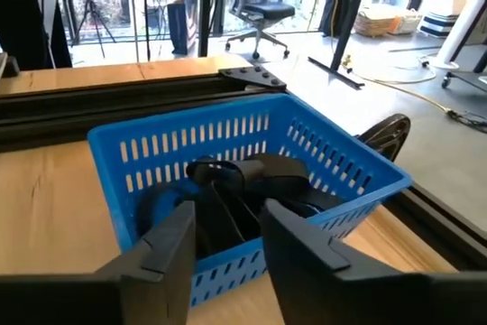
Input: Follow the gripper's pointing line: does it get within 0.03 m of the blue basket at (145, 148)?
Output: No
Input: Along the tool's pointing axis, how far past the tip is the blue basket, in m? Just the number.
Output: 0.101
